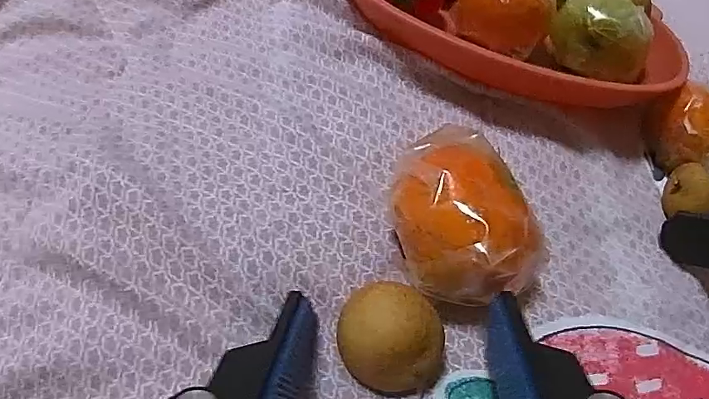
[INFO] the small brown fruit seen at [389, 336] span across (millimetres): 26
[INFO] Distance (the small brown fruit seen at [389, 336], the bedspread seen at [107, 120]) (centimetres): 10.7
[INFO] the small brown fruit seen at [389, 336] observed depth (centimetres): 10.8
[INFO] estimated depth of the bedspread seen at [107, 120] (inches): 5.5
